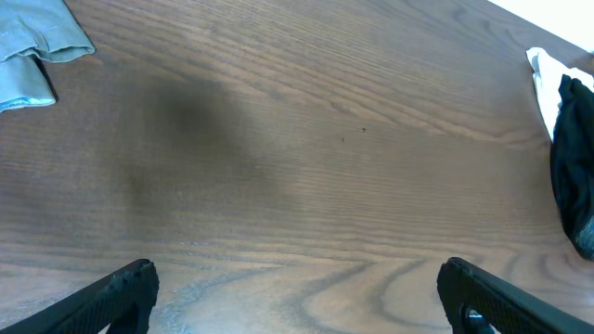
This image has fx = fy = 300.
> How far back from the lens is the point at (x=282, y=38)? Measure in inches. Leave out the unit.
14.6
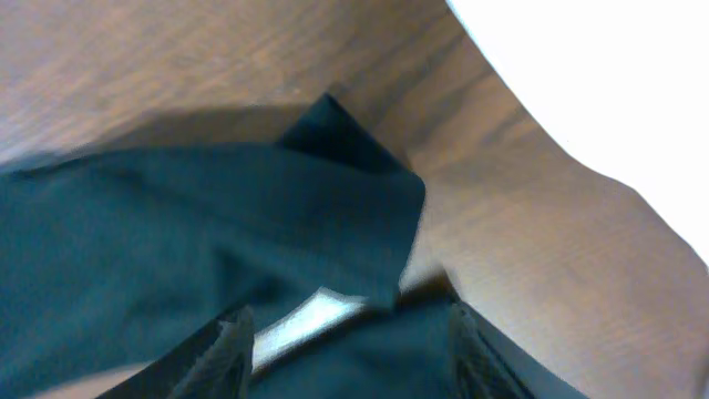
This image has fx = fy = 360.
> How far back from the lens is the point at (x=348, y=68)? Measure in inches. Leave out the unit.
6.6
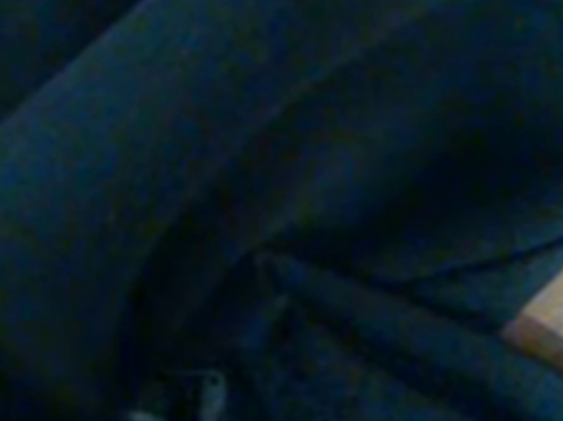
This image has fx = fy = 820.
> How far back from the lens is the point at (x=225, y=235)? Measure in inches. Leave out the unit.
3.9
